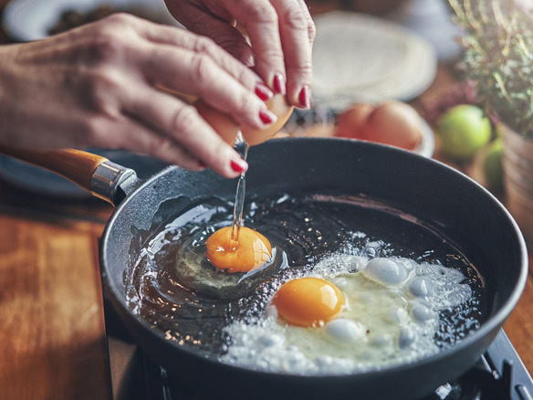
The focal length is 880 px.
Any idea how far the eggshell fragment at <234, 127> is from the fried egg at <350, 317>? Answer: Just about 12.2cm.
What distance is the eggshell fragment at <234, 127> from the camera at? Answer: Looks like 44.2cm.
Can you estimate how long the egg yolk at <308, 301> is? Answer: Looks like 3.8cm.
